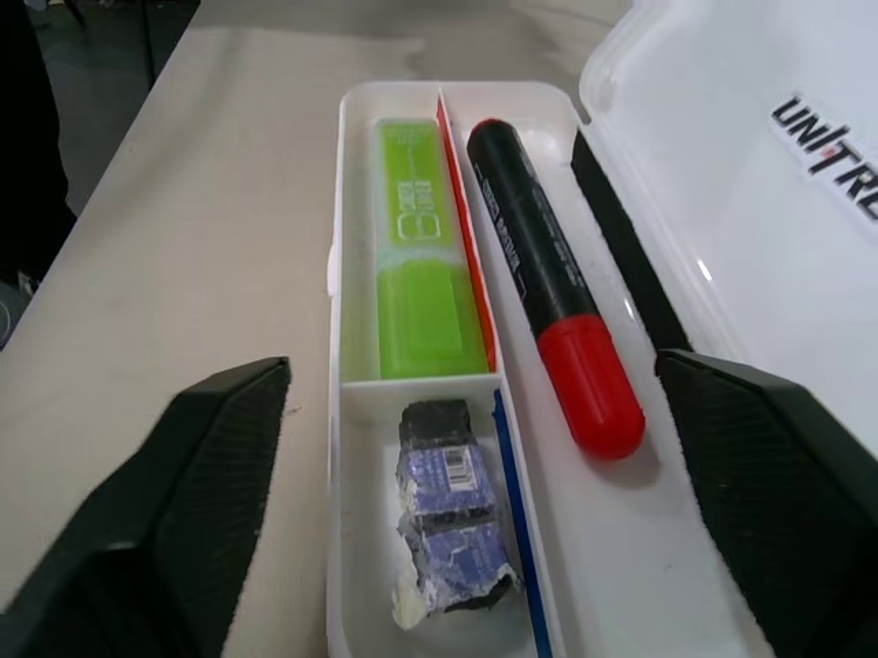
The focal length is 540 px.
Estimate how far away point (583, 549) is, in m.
0.114
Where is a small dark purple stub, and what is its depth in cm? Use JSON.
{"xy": [446, 547], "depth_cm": 9.7}
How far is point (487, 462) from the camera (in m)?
0.121
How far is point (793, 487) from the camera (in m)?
0.065
